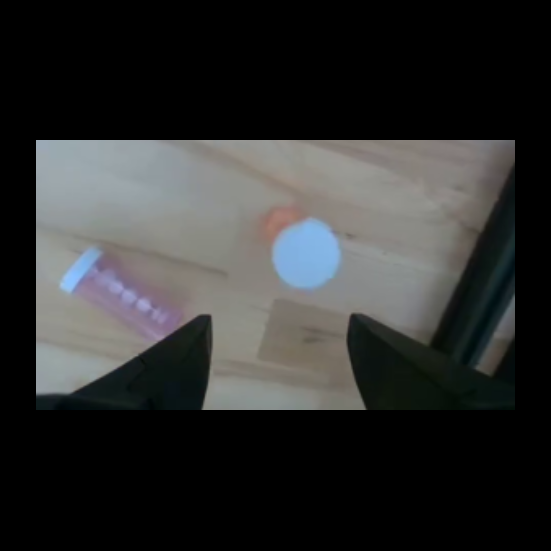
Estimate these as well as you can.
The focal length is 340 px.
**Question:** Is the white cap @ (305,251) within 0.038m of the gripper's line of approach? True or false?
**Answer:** True.

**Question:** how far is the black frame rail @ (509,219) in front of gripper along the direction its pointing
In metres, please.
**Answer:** 0.082

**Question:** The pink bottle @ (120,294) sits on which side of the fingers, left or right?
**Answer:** left

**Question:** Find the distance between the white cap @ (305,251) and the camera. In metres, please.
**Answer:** 0.128

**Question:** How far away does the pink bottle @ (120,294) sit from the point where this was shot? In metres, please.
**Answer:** 0.194

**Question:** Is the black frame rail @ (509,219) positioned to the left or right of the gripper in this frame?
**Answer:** right

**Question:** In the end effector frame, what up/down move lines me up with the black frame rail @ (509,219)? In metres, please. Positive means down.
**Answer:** -0.019

